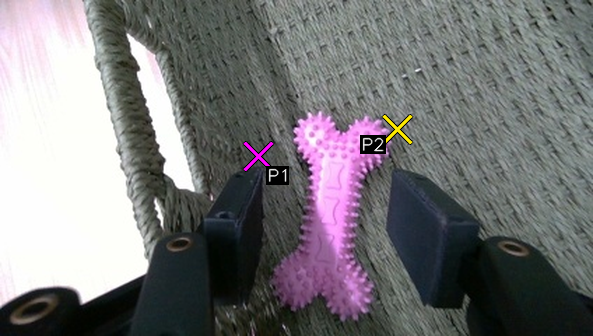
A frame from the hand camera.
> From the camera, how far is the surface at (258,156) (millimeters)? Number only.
212
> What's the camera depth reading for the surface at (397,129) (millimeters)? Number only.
199
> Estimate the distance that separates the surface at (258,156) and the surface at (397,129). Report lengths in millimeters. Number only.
96
